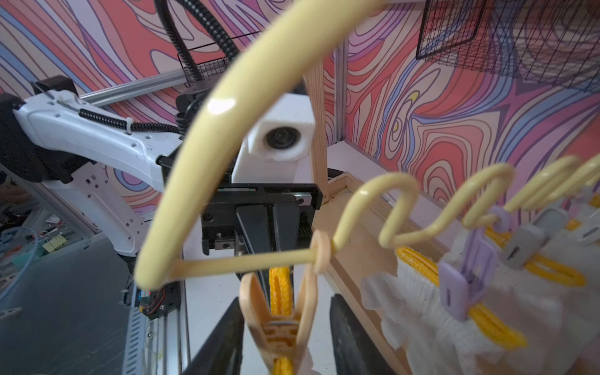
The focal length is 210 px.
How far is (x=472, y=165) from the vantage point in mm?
524

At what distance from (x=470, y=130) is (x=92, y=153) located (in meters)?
0.73

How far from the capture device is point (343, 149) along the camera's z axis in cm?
87.4

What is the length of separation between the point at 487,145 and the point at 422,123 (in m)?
0.17

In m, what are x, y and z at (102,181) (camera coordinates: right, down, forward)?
(-0.326, -0.009, 0.366)

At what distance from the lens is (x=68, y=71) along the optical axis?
1.683ft

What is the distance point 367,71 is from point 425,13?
1.329 ft

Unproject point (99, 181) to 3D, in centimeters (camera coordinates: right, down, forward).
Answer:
(-32.7, -0.9, 36.1)

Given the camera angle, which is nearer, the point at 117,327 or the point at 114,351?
the point at 114,351

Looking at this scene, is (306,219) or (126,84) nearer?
(306,219)

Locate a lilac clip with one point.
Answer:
(464,282)

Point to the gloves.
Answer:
(431,312)

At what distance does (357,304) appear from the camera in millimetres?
422

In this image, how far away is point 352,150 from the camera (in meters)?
0.86

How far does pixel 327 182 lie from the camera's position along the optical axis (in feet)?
2.04

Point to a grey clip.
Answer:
(528,236)

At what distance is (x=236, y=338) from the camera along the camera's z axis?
0.08 metres

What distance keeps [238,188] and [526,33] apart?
0.56 meters

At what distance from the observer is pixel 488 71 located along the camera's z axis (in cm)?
44.0

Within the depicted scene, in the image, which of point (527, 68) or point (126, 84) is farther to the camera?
point (126, 84)
